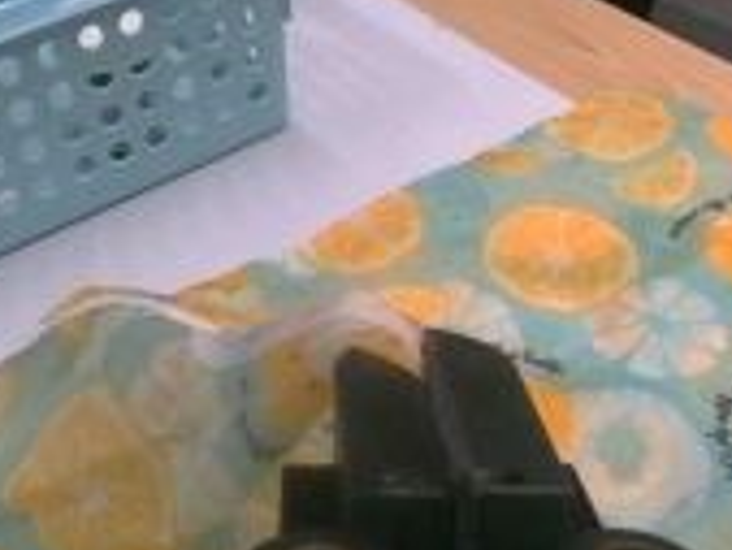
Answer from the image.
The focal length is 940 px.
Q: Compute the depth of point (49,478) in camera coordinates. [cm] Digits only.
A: 20.3
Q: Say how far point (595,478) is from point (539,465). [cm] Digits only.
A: 18.1
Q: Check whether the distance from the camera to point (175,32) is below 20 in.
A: Yes
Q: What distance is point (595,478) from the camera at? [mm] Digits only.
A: 255
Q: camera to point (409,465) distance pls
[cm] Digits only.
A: 8.7
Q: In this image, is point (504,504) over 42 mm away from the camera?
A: Yes
